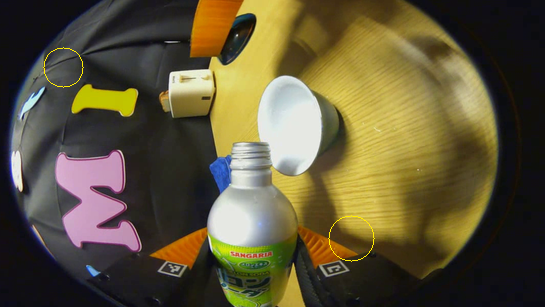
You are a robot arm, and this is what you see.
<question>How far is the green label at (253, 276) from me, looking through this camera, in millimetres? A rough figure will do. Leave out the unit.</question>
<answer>80</answer>
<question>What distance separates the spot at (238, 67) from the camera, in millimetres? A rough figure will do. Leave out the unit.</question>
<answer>300</answer>
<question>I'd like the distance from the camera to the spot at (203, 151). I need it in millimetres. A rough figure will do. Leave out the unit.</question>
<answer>538</answer>
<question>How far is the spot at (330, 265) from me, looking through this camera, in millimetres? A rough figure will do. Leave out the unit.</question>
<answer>67</answer>
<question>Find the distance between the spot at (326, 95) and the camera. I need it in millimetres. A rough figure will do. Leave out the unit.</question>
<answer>141</answer>
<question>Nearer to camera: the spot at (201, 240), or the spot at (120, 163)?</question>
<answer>spot at (201, 240)</answer>
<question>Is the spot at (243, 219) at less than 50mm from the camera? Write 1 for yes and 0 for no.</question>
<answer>0</answer>
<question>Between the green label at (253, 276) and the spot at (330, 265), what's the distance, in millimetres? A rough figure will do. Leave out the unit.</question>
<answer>52</answer>
